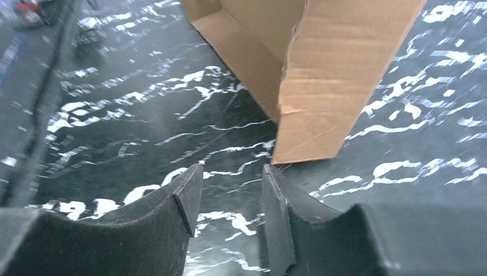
Query: Hey, is the box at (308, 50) within 6.3 centimetres of your fingertips right now?
Result: Nope
